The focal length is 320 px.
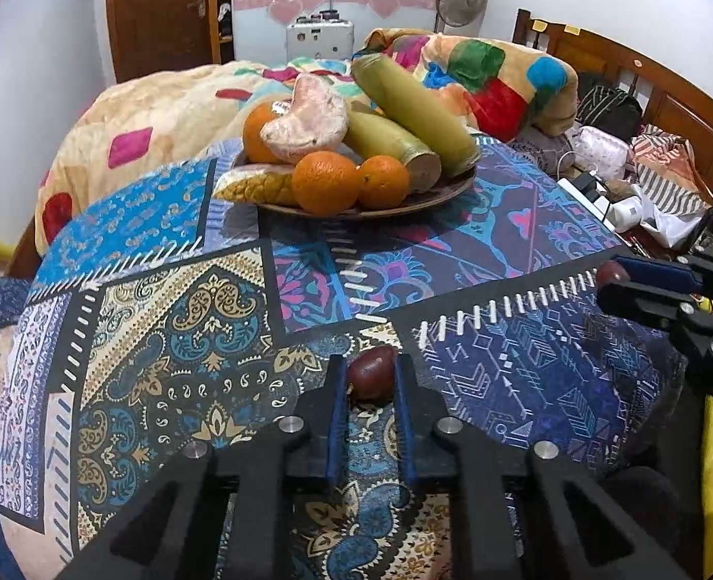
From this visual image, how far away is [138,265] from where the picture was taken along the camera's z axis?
0.179 m

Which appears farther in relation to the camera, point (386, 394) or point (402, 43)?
point (402, 43)

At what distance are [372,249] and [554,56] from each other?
63.00 inches

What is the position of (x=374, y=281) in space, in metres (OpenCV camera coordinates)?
(0.010, -0.005, 0.167)

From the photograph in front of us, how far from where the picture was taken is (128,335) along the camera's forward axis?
5.64 inches

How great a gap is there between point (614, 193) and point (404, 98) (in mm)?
778

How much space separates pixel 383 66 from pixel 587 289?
0.205m

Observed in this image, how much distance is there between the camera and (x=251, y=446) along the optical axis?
70 mm

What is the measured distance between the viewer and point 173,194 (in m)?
0.235

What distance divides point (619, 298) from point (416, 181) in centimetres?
14.2

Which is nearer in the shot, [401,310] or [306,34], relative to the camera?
[401,310]

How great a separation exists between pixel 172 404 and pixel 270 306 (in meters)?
0.070

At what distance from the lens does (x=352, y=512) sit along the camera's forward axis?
91 millimetres

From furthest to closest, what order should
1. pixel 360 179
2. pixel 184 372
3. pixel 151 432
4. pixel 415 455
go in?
pixel 360 179
pixel 184 372
pixel 151 432
pixel 415 455

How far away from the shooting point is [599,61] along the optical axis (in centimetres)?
74.5

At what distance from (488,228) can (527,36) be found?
1686 millimetres

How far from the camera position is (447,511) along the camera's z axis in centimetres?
8.9

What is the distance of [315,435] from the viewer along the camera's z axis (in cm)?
7.8

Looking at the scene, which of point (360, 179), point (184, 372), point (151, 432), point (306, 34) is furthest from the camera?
point (306, 34)

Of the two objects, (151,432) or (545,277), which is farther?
(545,277)

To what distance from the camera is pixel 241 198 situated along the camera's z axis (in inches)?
6.99

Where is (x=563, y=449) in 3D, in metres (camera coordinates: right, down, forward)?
(0.086, 0.068, 0.099)

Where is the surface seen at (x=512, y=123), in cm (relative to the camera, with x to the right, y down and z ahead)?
(31.4, -34.1, 52.2)
